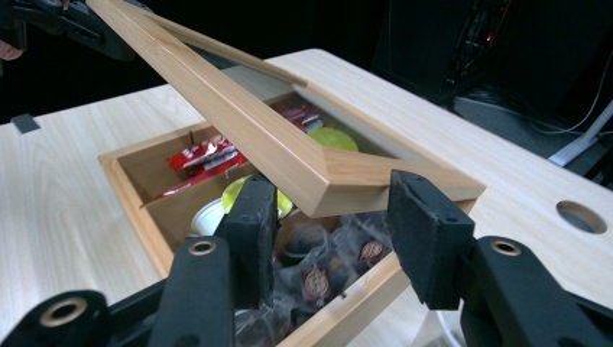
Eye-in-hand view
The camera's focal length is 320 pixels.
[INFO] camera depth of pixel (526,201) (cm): 37.4
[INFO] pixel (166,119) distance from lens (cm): 44.6
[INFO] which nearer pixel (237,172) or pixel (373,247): pixel (373,247)
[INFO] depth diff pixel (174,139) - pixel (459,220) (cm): 22.3
